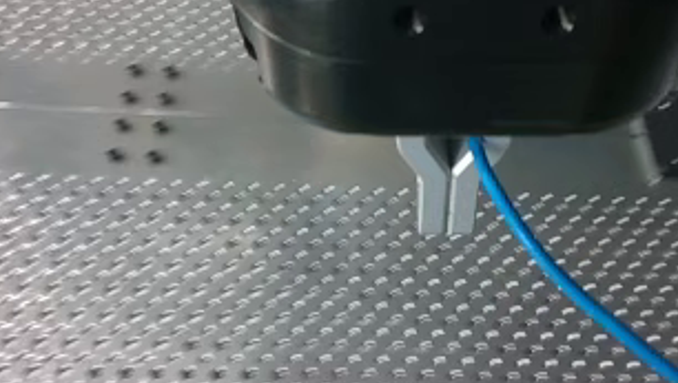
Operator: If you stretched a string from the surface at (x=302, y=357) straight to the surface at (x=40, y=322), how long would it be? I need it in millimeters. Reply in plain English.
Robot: Straight-line distance, the surface at (x=302, y=357) to the surface at (x=40, y=322): 180 millimeters.
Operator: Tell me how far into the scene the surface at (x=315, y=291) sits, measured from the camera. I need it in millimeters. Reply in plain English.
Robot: In this image, the depth of the surface at (x=315, y=291) is roughly 498 millimeters.
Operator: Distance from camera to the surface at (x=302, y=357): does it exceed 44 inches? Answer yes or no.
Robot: no
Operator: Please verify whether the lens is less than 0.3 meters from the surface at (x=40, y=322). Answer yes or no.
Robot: no
